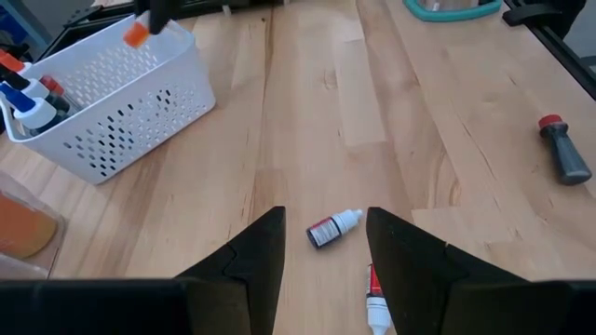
Using screen coordinates where y increases downward, is the dy needed to move a cursor from the dark-banded vial at pixel 332,228 to the red-marked vial at pixel 374,302 negative or positive?
Positive.

If y increases upward from the bottom of the image, is the y of the dark-banded vial at pixel 332,228 minus the y of the red-marked vial at pixel 374,302 negative or positive?
Positive.

